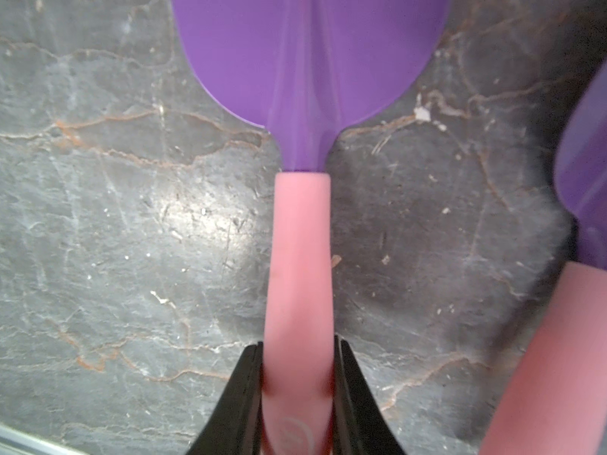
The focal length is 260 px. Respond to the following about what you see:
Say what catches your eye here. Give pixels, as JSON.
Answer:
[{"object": "purple shovel", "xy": [299, 256]}]

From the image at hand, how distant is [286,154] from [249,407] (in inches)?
2.71

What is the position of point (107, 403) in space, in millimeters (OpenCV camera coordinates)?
(-103, 85, 130)

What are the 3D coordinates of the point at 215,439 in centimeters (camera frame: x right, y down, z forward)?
(-2.0, 4.3, 5.6)

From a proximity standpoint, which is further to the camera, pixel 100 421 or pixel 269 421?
pixel 100 421

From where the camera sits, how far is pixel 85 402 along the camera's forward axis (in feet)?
0.428

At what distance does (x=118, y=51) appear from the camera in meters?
0.077

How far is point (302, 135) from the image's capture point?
8.1 centimetres

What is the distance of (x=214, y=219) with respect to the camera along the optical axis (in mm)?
94

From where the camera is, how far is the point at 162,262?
0.332 ft

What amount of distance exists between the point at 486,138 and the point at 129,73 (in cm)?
11.5

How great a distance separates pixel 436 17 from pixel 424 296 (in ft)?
0.278

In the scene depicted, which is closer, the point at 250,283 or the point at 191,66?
the point at 191,66

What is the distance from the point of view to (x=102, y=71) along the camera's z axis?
79 mm

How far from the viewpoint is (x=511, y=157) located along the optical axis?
0.083 meters

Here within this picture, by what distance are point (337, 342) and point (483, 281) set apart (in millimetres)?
58

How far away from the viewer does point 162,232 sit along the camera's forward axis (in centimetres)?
9.7

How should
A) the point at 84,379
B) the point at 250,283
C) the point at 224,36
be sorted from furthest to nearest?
the point at 84,379 > the point at 250,283 > the point at 224,36
